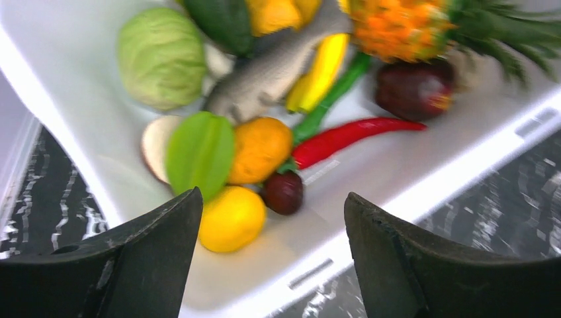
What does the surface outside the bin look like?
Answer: It is dark with many small, pale, blurry specks.
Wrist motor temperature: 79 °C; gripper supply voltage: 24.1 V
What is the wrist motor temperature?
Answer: 79 °C
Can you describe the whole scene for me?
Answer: A white bin holds a colourful mix of what look like fruits and vegetables, including a cabbage, chillies and a pineapple, along with a grey fish-like item. Two dark gripper fingers reach in from the bottom of the view.
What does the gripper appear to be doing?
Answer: It seems to be getting ready to pick an item out of the bin.
Where is the red chilli at [345, 136] left-right relative to the gripper fingers, and how far (centimetres)? Reply in plain English.
Answer: For the red chilli at [345, 136]: 8.1 centimeters to the right.
